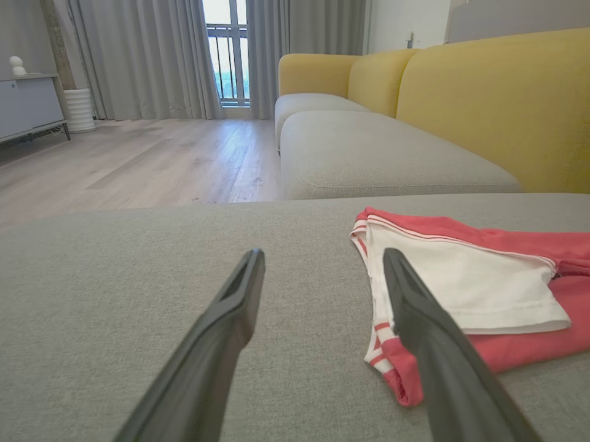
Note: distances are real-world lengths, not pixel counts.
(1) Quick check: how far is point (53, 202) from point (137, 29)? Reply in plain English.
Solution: The distance of point (53, 202) from point (137, 29) is about 2.64 m.
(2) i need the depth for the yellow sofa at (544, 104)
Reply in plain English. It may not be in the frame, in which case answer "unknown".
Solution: The distance between the lens and the yellow sofa at (544, 104) is 0.64 m.
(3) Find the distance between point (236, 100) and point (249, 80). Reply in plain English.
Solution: Between point (236, 100) and point (249, 80), the distance is 0.33 m.
